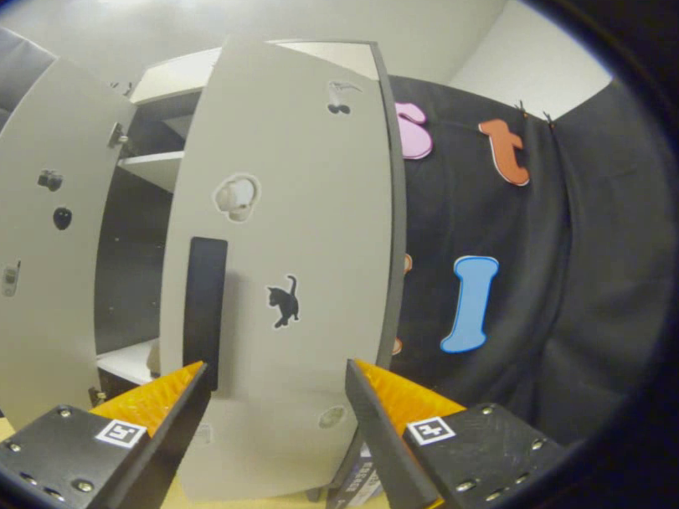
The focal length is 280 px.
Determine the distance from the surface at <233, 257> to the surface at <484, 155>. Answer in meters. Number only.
0.86
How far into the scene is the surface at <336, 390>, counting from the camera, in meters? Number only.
0.30
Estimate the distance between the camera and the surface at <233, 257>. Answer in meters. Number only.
0.25
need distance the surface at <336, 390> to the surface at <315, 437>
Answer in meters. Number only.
0.09
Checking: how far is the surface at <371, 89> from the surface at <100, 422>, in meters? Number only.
0.49
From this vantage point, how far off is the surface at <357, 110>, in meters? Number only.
0.33
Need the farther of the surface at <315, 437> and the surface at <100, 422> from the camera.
surface at <315, 437>
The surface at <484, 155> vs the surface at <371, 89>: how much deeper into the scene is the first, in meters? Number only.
0.39
